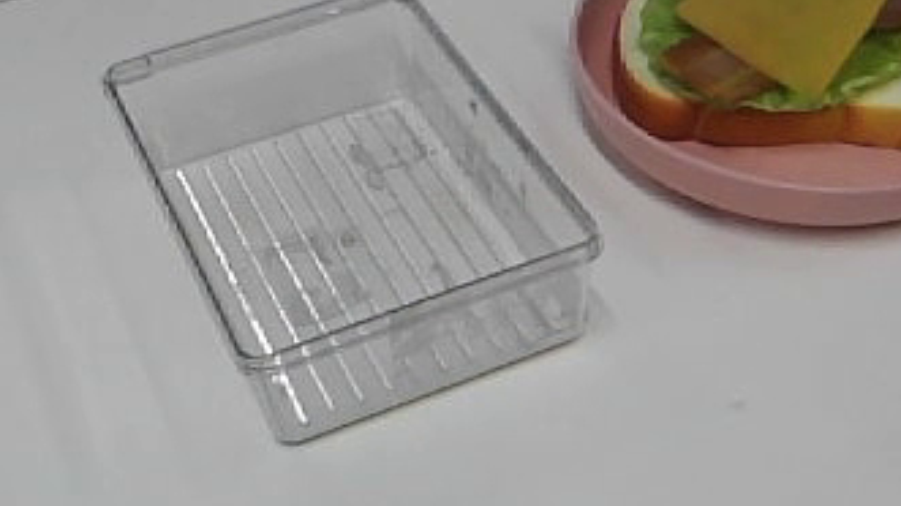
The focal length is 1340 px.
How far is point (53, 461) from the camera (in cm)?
47.2
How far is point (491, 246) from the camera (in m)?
0.537
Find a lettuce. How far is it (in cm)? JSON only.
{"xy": [877, 61], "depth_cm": 55.3}
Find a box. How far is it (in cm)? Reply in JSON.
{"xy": [387, 243], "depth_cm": 54.1}
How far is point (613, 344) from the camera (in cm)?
49.9
